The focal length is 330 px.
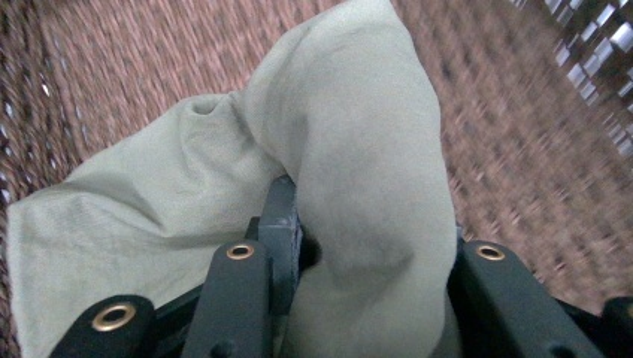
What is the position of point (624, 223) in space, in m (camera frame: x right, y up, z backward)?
(0.140, -0.020, -0.147)

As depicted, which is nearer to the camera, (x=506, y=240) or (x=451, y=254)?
(x=451, y=254)

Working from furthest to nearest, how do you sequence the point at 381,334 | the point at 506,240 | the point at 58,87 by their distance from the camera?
the point at 58,87
the point at 506,240
the point at 381,334

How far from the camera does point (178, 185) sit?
143 mm

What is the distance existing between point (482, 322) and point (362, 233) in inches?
1.09

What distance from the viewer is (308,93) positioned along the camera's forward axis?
8.4 centimetres

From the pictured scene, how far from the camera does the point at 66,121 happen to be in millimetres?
186

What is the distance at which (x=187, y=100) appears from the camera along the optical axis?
0.543ft

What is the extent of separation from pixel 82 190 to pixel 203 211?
0.081 meters

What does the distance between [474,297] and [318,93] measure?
5.7 centimetres

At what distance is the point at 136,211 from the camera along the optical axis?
0.492ft

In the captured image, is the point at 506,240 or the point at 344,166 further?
the point at 506,240

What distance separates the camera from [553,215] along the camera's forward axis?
0.152 m

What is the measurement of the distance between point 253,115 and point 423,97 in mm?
61

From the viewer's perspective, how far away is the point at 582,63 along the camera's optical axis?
155 millimetres

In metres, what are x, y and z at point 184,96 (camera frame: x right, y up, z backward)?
(-0.074, 0.047, -0.182)

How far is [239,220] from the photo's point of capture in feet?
0.394

